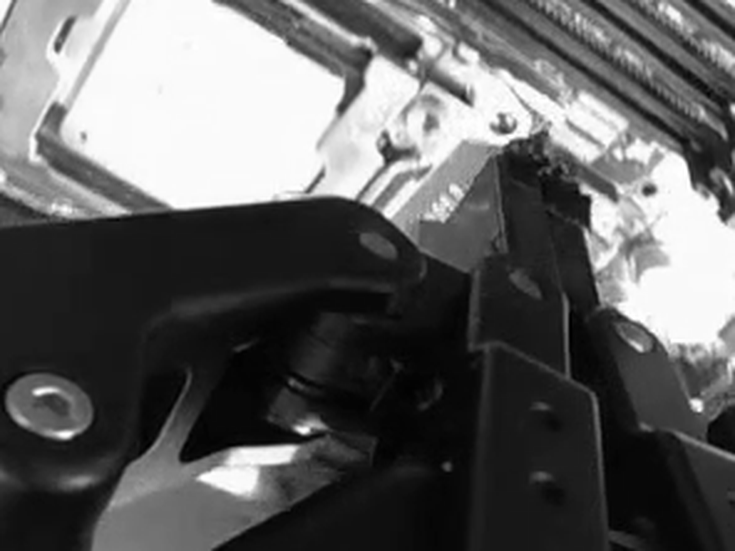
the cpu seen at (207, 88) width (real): 0.042 meters.
